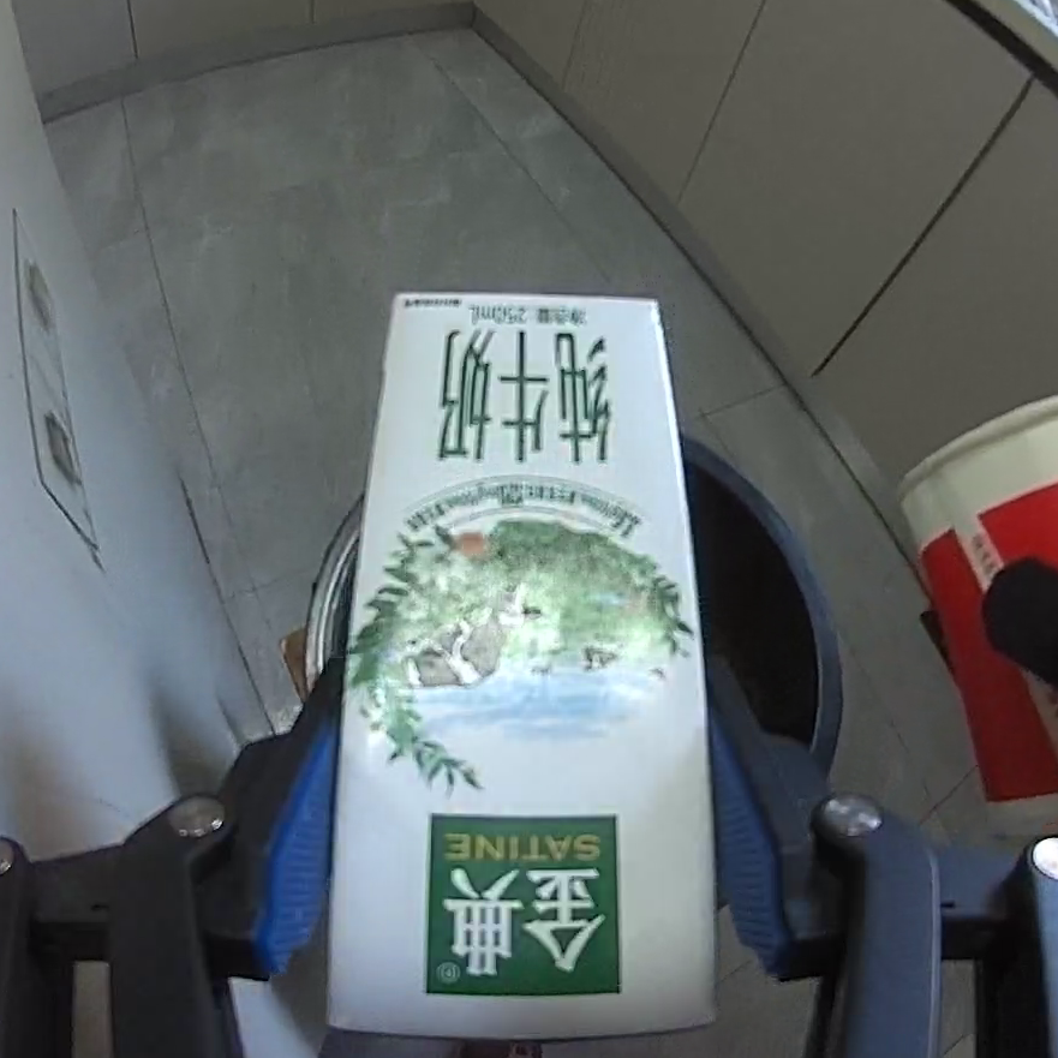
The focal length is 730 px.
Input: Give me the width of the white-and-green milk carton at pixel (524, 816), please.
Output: ~5.0 centimeters
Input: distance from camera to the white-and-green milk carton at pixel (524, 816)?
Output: ~8.9 centimeters
